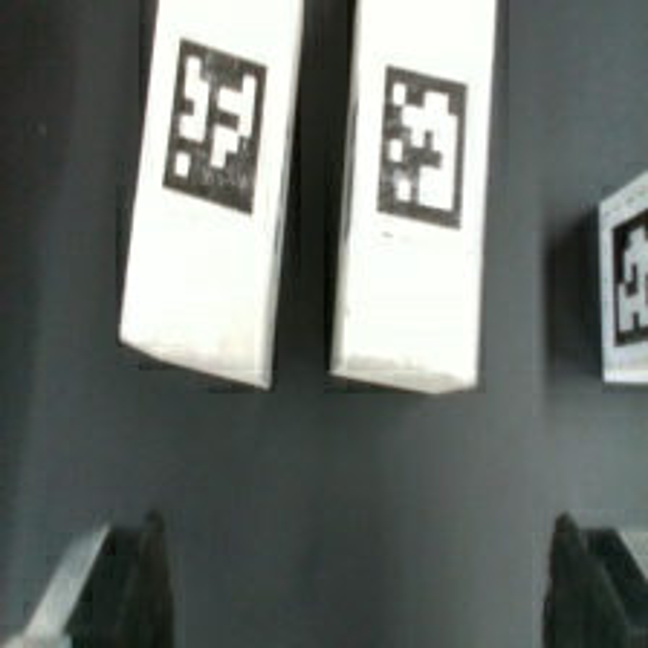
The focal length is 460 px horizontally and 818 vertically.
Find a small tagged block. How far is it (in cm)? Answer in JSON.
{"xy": [623, 215], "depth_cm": 12.8}
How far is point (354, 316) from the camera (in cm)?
10.0
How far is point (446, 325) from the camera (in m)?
0.10
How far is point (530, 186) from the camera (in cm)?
13.7
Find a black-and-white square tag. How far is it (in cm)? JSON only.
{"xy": [212, 154], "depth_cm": 10.0}
